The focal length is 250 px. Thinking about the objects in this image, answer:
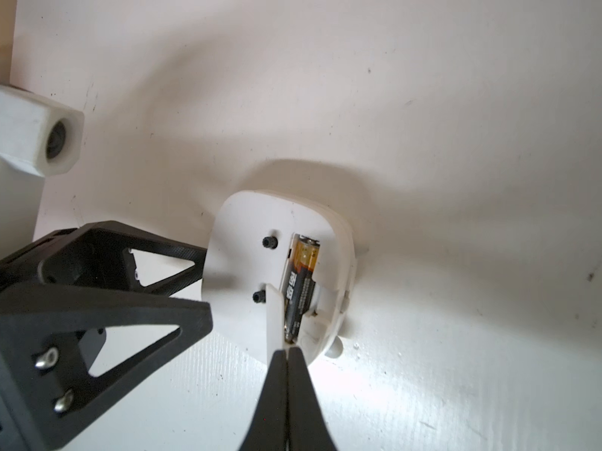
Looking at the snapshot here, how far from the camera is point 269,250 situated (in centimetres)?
14.4

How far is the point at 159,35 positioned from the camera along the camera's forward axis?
238 millimetres

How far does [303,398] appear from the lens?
0.070 meters

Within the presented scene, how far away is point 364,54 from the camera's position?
0.161 metres

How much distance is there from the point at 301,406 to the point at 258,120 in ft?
0.559

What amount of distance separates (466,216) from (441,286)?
0.037m

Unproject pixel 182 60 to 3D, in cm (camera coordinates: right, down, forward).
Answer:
(-11.0, -14.2, 22.3)

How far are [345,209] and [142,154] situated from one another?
0.691 ft

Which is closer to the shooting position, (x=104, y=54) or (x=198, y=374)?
(x=198, y=374)

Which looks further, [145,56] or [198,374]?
[145,56]

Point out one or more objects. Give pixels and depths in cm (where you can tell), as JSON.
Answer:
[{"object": "thin white battery cover", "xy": [273, 316]}, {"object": "black battery", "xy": [301, 280], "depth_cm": 13.4}]

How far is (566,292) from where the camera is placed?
125 millimetres

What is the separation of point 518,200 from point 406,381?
105 millimetres

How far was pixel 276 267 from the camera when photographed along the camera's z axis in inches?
5.58

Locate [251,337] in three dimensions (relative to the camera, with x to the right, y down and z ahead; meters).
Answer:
(-0.030, 0.062, 0.149)

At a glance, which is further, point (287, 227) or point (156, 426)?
point (156, 426)

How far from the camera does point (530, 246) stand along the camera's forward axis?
130mm

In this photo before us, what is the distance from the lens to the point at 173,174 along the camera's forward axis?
0.221 m
